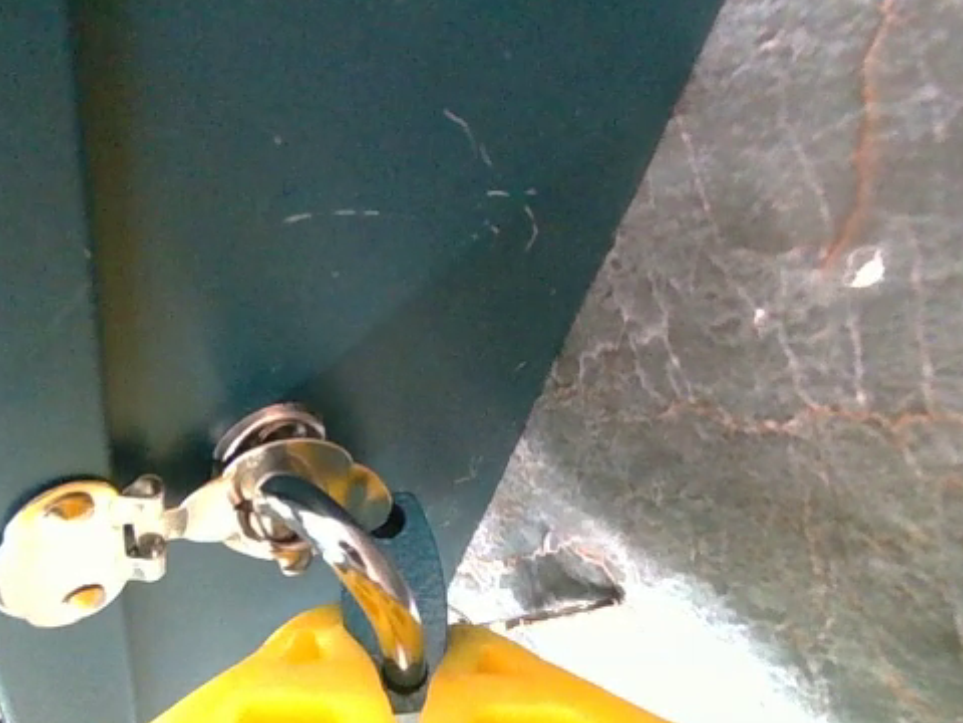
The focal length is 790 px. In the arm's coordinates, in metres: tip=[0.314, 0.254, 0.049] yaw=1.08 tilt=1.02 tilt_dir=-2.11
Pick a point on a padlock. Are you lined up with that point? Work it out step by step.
Padlock: pixel (338, 531)
Where the gripper would land if lowered straight down: (611, 578)
Error right in the picture: about -0.001 m
Error up in the picture: about 0.022 m
Picture right, in the arm's axes = (cos(yaw), sin(yaw)) = (cos(1.08), sin(1.08)) = (0.471, 0.882)
Picture up, in the arm's axes = (-sin(yaw), cos(yaw)) = (-0.882, 0.471)
Move = error right * picture right + error up * picture up = -0.001 * (0.471, 0.882) + 0.022 * (-0.882, 0.471) = (-0.020, 0.009) m
New position = tip + move = (0.314, 0.254) + (-0.020, 0.009) = (0.294, 0.263) m
Distance to move = sqrt((-0.020)^2 + 0.009^2) = 0.022 m
Lined up (within 0.02 m)? 0.022 >= 0.02, so no
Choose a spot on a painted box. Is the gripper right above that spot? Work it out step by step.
Painted box: pixel (372, 157)
Where the gripper would land if lowered straight down: (611, 578)
Error right in the picture: about -0.004 m
Error up in the picture: about 0.059 m
Picture right, in the arm's axes = (cos(yaw), sin(yaw)) = (cos(1.08), sin(1.08)) = (0.471, 0.882)
Picture up, in the arm's axes = (-sin(yaw), cos(yaw)) = (-0.882, 0.471)
Move = error right * picture right + error up * picture up = -0.004 * (0.471, 0.882) + 0.059 * (-0.882, 0.471) = (-0.054, 0.024) m
New position = tip + move = (0.314, 0.254) + (-0.054, 0.024) = (0.260, 0.278) m
Distance to move = sqrt((-0.054)^2 + 0.024^2) = 0.059 m
Lined up (within 0.02 m)? 0.059 >= 0.02, so no
